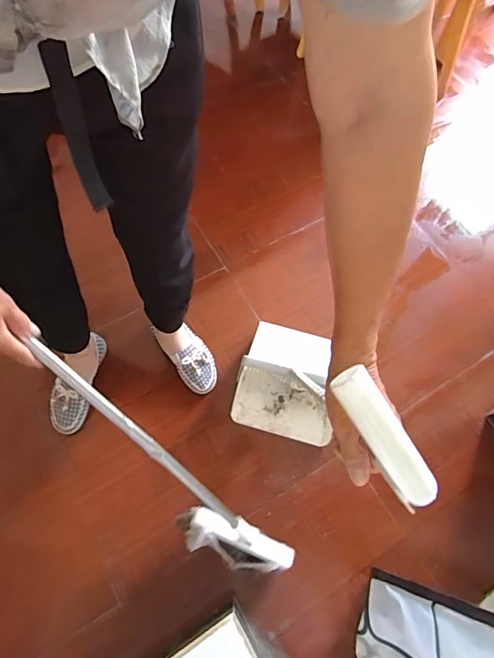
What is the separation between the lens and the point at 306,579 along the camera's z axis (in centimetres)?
92.9

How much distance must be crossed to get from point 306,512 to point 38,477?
629mm

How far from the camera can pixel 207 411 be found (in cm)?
108.3

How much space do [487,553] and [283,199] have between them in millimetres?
1163

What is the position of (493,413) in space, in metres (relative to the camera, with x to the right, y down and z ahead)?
(0.640, 0.220, 1.085)

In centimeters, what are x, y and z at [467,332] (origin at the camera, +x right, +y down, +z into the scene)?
(62.5, 1.0, 118.1)

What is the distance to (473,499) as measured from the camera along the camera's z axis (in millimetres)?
1077

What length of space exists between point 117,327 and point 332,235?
0.89m

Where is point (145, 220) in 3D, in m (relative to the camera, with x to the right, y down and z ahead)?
(-0.162, -0.172, 0.663)

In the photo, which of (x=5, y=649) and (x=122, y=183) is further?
(x=5, y=649)

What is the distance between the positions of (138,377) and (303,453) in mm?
474

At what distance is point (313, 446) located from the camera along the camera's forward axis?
3.320ft

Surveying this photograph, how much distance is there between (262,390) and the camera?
3.495 ft

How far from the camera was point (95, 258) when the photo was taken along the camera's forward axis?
112.8cm

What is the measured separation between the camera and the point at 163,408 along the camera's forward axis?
1.10 meters

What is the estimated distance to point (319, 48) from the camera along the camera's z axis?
26.1cm

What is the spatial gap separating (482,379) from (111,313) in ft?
3.47

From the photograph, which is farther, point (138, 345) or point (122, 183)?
point (138, 345)

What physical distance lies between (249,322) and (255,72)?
1.29m

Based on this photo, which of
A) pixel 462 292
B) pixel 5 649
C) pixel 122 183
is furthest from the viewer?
pixel 462 292

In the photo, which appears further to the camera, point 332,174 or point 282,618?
point 282,618

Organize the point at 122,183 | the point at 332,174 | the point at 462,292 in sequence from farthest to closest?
1. the point at 462,292
2. the point at 122,183
3. the point at 332,174

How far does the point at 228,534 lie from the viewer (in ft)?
2.62
